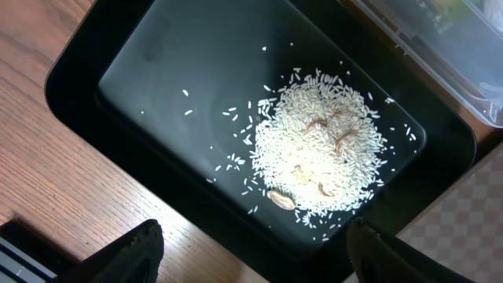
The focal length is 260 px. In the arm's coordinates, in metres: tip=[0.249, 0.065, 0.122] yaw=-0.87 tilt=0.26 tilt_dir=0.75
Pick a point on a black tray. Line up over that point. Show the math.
Black tray: at (192, 51)
Going straight down, the gripper lands at: (254, 152)
Error right in the picture ≈ -0.051 m
Error up in the picture ≈ 0.084 m
Picture right, in the arm's axes = (cos(yaw), sin(yaw)) = (cos(-0.87), sin(-0.87)) = (0.645, -0.764)
Picture up, in the arm's axes = (-sin(yaw), cos(yaw)) = (0.764, 0.645)
Move = error right * picture right + error up * picture up = -0.051 * (0.645, -0.764) + 0.084 * (0.764, 0.645) = (0.031, 0.093) m
Target = tip + move = (0.249, 0.065) + (0.031, 0.093) = (0.280, 0.158) m
Length of the move = sqrt(0.031^2 + 0.093^2) = 0.098 m
Lined up before the move (within 0.02 m)? 0.098 >= 0.02, so no
